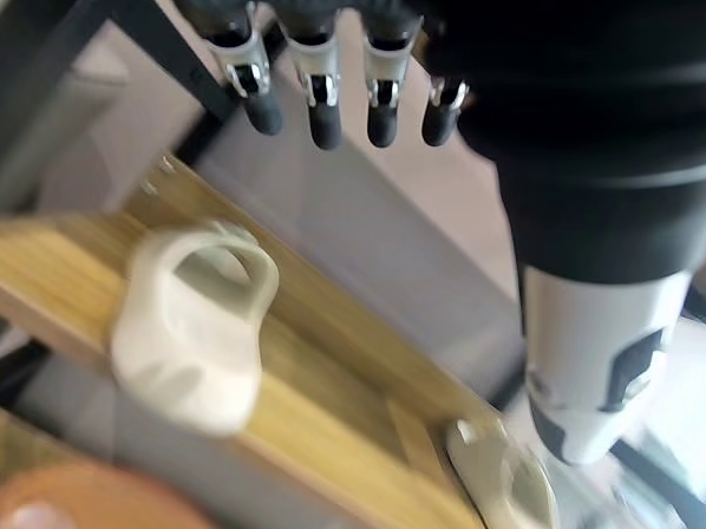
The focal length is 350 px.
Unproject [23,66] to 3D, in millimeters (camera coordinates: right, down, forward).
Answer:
(-151, -91, 165)

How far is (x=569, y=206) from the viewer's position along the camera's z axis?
0.202 feet

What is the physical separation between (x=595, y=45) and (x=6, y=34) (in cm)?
22.2

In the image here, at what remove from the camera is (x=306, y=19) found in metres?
0.072

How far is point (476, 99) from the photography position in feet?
0.197

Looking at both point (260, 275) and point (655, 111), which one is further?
point (260, 275)

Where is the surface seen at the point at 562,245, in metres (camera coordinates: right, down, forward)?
(0.041, -0.004, 0.068)

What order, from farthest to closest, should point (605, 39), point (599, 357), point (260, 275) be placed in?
point (260, 275)
point (599, 357)
point (605, 39)

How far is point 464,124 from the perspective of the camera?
2.61 inches

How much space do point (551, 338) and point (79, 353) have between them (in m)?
0.213

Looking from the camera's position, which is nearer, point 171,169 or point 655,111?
point 655,111

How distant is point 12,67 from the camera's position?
0.161 m

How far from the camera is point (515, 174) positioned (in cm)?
6.1

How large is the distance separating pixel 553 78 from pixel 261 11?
1.406ft

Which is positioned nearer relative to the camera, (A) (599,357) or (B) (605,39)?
(B) (605,39)

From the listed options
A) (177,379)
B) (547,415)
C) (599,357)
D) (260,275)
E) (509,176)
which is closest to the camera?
(509,176)

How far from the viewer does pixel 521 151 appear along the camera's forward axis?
2.18 inches

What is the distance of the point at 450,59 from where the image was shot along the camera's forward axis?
59mm

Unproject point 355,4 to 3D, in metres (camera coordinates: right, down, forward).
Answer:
(0.001, -0.050, 0.067)

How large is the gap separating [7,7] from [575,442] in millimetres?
278

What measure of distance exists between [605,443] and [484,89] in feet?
0.415

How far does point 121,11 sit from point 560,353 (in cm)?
26.1

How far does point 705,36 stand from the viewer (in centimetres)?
3.9
